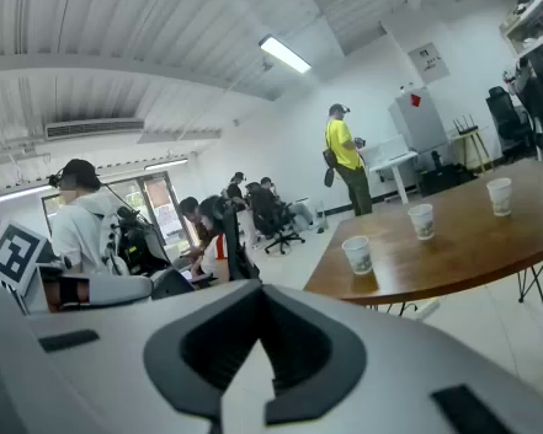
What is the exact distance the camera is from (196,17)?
1096mm

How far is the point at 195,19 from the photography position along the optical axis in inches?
43.57

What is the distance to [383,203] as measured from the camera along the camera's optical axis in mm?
2909

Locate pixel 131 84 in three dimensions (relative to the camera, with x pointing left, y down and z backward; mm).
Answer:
(1780, -1609, -1595)

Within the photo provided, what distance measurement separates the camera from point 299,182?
148.28 inches

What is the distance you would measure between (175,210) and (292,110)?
4086 millimetres

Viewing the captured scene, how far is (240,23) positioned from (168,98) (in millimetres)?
1599

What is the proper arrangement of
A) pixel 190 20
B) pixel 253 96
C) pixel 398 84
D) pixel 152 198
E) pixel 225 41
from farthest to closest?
pixel 152 198 → pixel 253 96 → pixel 398 84 → pixel 225 41 → pixel 190 20

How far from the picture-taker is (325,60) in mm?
2627

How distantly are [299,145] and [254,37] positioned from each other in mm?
2150

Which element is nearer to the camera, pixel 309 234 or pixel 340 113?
pixel 340 113

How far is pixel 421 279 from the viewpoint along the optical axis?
1.208 ft

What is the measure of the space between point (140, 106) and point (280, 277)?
313.9cm

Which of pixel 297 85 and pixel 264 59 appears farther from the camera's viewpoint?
pixel 297 85

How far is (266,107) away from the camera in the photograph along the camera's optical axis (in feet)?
11.74

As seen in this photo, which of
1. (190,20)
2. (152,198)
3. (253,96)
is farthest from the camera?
(152,198)

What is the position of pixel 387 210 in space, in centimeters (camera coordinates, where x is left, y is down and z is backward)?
(-54.5, -1.4, -81.2)

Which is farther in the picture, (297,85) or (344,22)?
(297,85)

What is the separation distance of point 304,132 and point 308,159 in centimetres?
54.0

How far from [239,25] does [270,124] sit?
7.578 ft

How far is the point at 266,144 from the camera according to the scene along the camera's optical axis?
12.723 ft

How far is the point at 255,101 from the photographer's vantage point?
3.43m

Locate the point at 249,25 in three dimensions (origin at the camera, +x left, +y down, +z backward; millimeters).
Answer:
(228, -2172, -1435)
